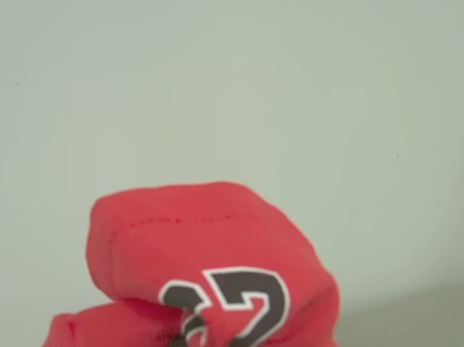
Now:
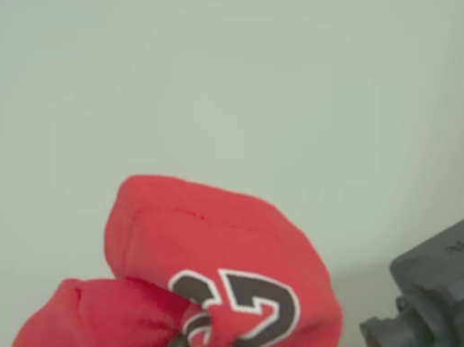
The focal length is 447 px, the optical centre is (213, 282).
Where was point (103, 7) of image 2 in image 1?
[153, 28]
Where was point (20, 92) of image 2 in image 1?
[71, 112]
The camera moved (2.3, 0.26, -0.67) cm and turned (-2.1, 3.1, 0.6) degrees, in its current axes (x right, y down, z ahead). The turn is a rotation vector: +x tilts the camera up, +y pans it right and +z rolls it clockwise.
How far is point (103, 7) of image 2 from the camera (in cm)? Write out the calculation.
Same point in image 1: (153, 28)
Lens distortion: too large to triangulate
Estimated depth: about 43.9 cm
